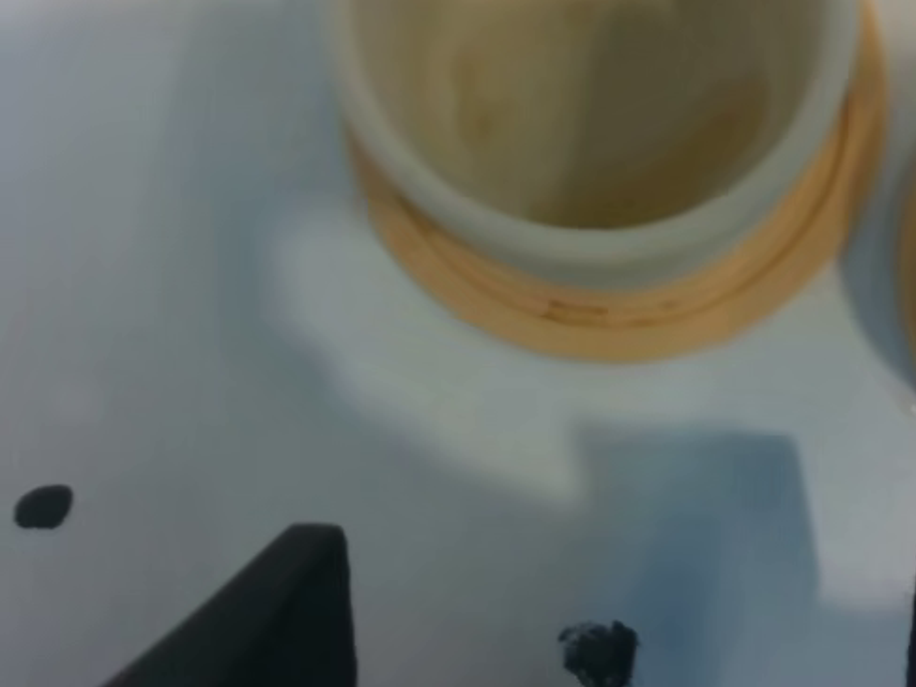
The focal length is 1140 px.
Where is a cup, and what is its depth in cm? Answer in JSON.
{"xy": [594, 32], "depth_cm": 15.1}
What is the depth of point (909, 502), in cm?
15.1
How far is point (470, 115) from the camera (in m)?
0.150
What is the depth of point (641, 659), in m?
0.152
